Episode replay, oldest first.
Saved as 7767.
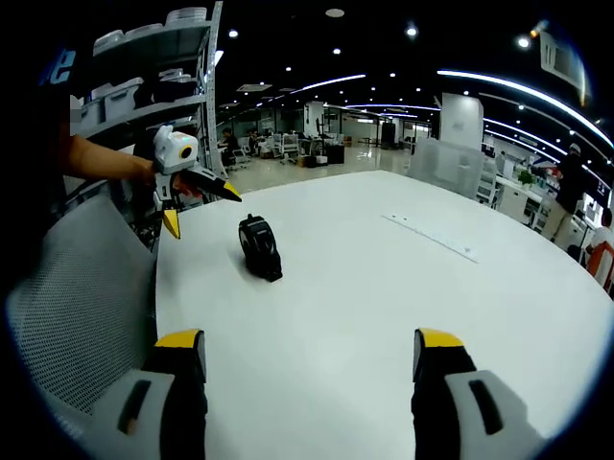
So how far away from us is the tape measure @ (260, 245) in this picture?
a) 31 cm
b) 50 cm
a)
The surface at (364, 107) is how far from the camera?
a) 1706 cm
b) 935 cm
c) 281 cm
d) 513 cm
d)
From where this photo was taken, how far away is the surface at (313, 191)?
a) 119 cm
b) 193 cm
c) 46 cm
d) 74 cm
d)
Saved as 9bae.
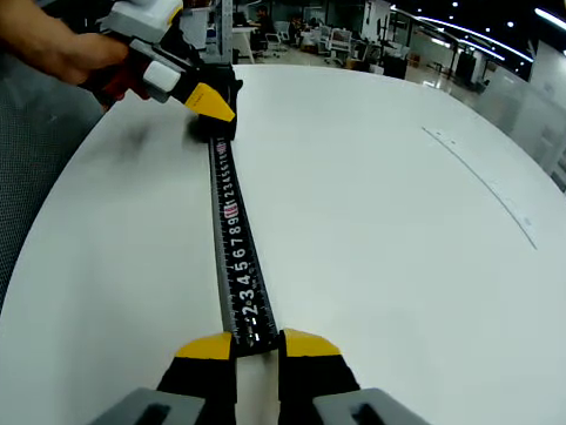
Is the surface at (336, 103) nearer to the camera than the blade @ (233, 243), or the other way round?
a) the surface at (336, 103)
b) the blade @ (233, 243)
b)
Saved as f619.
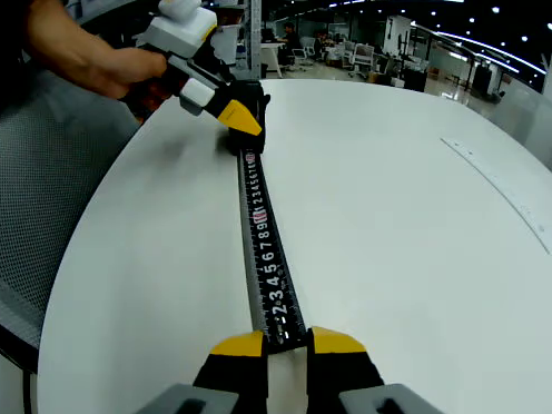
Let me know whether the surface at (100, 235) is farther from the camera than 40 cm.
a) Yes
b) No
b)
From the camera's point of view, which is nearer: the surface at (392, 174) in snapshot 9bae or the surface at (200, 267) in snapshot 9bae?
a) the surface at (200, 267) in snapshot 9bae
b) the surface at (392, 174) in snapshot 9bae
a)
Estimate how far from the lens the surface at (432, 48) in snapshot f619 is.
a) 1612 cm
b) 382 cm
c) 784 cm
b)
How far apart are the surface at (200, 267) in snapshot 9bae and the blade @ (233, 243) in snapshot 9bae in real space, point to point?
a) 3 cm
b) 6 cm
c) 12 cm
a)
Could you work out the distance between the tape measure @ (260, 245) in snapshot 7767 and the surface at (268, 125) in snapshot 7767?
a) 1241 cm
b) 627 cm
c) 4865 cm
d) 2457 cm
b)
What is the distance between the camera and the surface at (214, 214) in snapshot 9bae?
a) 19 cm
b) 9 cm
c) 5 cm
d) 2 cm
a)
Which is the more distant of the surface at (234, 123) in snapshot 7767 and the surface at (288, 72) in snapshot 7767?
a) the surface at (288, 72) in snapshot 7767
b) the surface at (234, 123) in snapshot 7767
b)
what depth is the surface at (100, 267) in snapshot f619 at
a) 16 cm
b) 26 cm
a)
